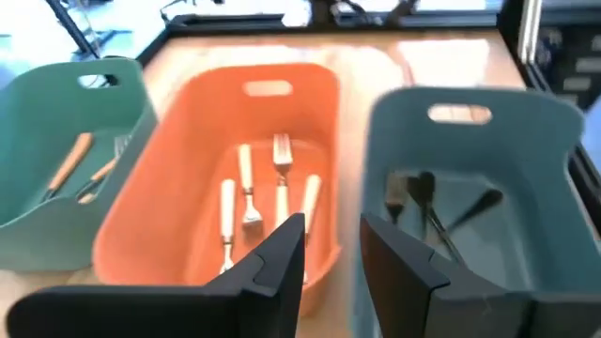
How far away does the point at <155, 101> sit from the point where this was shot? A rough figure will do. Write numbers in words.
Fifty-five centimetres.
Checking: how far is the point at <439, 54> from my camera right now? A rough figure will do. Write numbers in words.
Fifty-seven centimetres.
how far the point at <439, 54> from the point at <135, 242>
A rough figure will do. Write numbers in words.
Fifty-eight centimetres.
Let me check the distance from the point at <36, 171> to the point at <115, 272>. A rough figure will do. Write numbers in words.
Thirty-three centimetres.
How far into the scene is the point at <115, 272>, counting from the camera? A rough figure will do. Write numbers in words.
Twenty-three centimetres.
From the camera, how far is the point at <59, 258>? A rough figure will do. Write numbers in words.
Thirty-two centimetres.
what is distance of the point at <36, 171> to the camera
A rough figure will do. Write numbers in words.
Forty-four centimetres.
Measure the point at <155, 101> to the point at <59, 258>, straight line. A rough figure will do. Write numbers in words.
Thirty-two centimetres.
